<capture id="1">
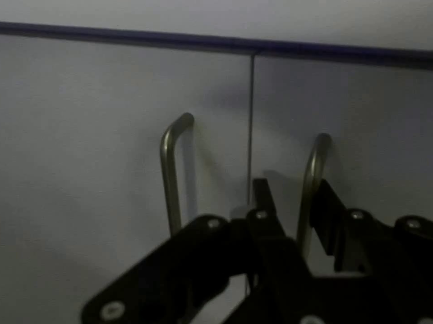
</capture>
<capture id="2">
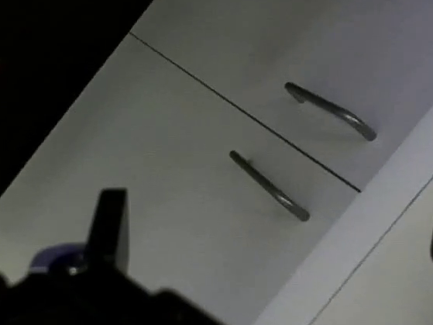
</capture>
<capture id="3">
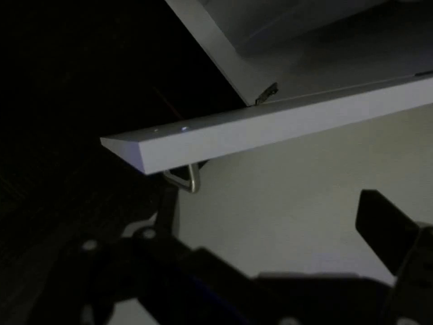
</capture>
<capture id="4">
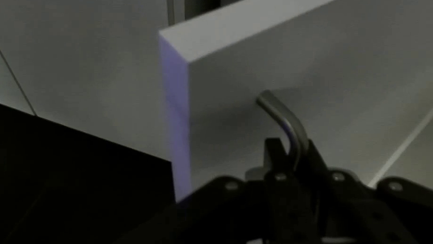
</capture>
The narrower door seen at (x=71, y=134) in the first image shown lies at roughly 261 millimeters from the camera.
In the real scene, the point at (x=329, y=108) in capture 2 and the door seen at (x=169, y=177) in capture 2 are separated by 255 millimeters, point to point.
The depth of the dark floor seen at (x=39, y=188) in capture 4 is 1057 millimeters.
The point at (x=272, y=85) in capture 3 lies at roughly 907 millimeters from the camera.
